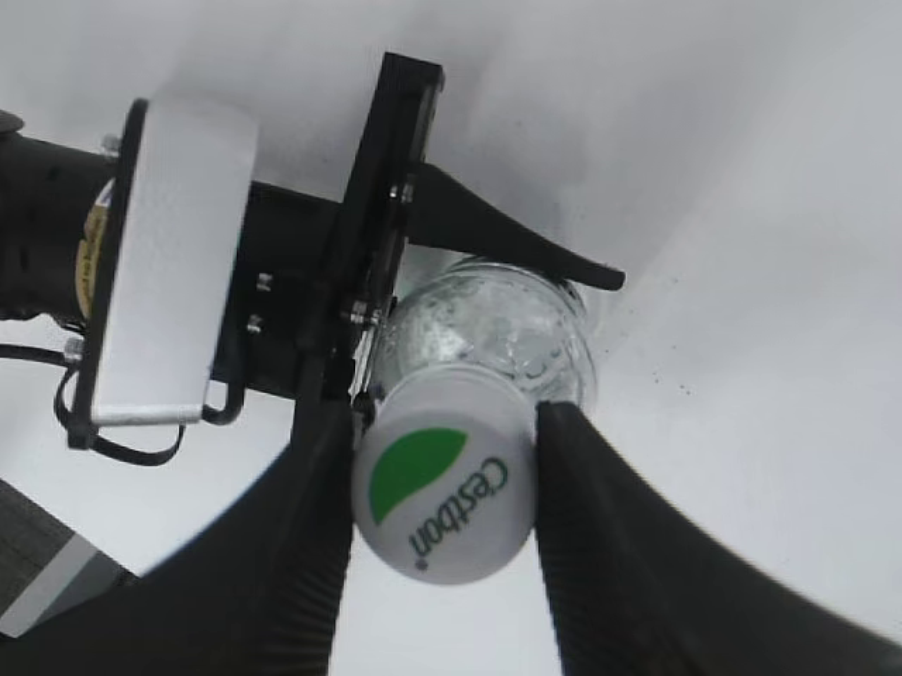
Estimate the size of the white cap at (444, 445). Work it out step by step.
Actual span ≈ 3.5 cm
Edges: (444, 365), (444, 583)
Span in pixels = 583 - 365 = 218 px
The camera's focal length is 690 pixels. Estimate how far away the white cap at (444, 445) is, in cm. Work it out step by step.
Depth = focal length * actual span / span in pixels = 690 * 3.5 / 218 = 11.1 cm
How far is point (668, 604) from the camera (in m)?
0.065
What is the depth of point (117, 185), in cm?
13.6
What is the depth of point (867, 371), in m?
0.260
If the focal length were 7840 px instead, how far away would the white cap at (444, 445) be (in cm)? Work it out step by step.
Depth = focal length * actual span / span in pixels = 7840 * 3.5 / 218 = 125.9 cm
